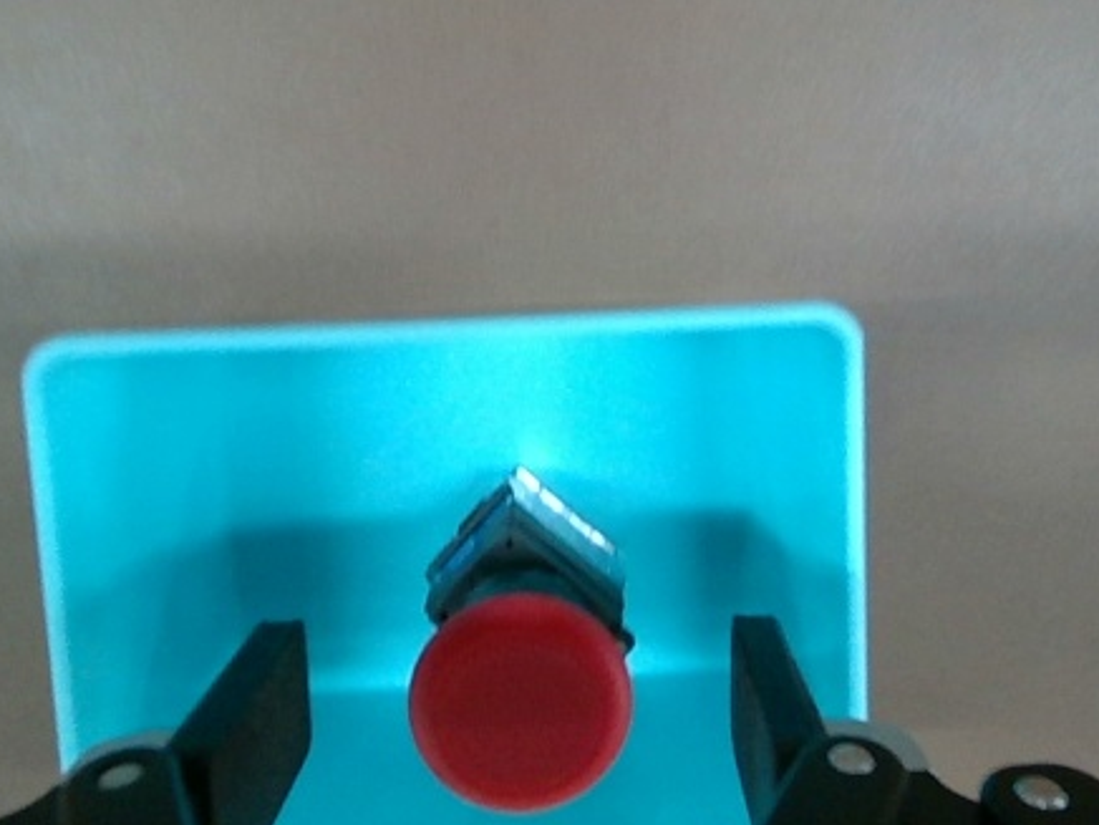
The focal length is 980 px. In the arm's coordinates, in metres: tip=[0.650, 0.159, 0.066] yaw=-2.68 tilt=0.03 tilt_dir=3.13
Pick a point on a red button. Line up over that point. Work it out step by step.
Red button: at (517, 695)
Spot straight below the gripper: (521, 660)
Gap right in the picture ≈ -0.001 m
Gap up in the picture ≈ -0.004 m
Picture right, in the arm's axes = (cos(yaw), sin(yaw)) = (cos(-2.68), sin(-2.68)) = (-0.895, -0.445)
Picture up, in the arm's axes = (-sin(yaw), cos(yaw)) = (0.445, -0.895)
Move = gap right × picture right + gap up × picture up = -0.001 × (-0.895, -0.445) + (-0.004) × (0.445, -0.895) = (-0.001, 0.004) m
Goal = tip + move = (0.650, 0.159) + (-0.001, 0.004) = (0.649, 0.163) m
Distance to move = √((-0.001)² + 0.004²) = 0.004 m
Lined up before the move (within 0.02 m)? 0.004 < 0.02, so yes
